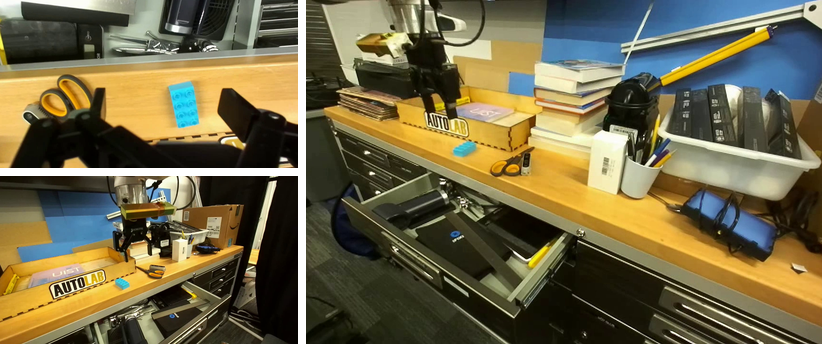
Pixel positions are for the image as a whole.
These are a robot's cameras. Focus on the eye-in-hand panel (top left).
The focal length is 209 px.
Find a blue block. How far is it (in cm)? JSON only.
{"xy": [184, 104], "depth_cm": 31.2}
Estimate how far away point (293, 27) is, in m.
0.40
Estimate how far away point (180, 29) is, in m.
0.37
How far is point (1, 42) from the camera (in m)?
0.40
